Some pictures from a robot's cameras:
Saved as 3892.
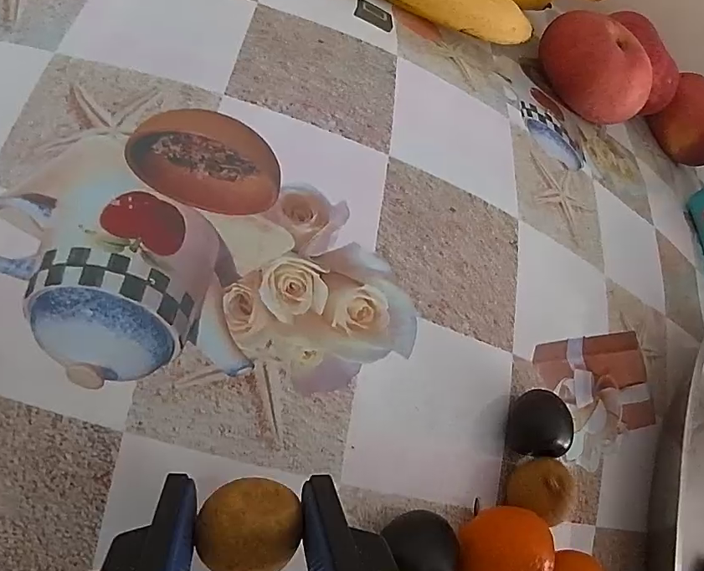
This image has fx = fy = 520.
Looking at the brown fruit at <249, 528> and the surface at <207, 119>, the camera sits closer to the brown fruit at <249, 528>.
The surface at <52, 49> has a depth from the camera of 15.3 centimeters.
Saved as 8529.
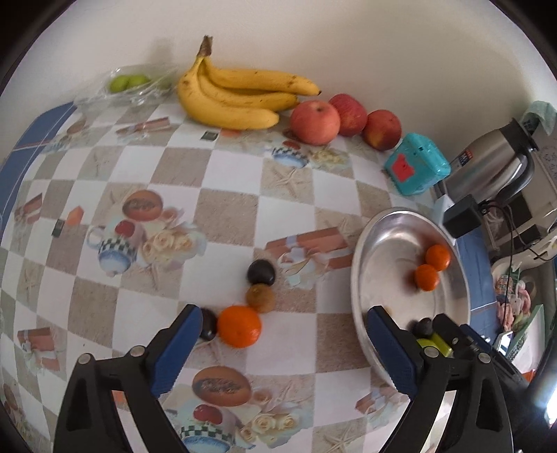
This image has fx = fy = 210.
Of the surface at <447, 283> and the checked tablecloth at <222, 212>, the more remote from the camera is the surface at <447, 283>.
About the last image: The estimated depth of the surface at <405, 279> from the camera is 24.9 centimeters.
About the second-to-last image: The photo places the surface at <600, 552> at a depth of 19.3 centimeters.
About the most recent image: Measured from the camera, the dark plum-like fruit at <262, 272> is 18.7 centimeters away.
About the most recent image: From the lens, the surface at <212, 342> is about 17.1 centimeters away.
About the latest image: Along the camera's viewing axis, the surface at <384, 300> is 22.9 centimeters out.
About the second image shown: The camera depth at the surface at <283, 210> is 23.7 centimeters.
